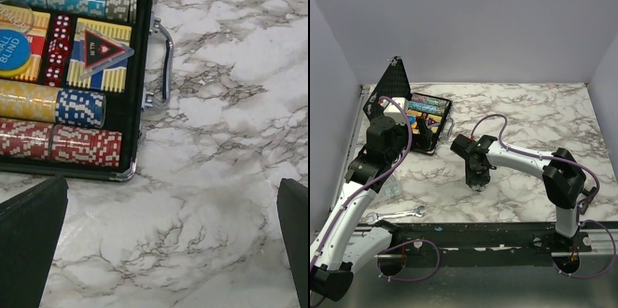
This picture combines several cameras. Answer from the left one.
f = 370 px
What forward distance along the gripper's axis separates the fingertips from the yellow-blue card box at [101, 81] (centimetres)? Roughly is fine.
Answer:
24
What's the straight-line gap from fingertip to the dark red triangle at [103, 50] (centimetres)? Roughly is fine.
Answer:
32
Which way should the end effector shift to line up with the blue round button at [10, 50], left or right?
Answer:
left
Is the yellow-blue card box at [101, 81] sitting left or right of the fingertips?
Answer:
left
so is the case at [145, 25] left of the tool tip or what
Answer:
Yes
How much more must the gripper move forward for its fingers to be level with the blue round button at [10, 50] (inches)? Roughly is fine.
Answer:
10
